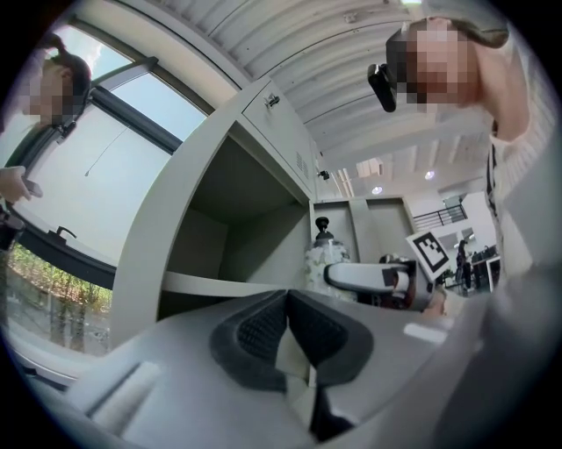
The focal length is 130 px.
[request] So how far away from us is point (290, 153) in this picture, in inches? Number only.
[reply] 11.7
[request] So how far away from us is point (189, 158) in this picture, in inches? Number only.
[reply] 3.9
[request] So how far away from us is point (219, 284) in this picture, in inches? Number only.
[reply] 5.9
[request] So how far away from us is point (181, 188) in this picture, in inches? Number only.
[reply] 3.5
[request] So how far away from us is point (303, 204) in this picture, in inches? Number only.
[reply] 13.5
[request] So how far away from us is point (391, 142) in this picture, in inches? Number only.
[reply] 46.9
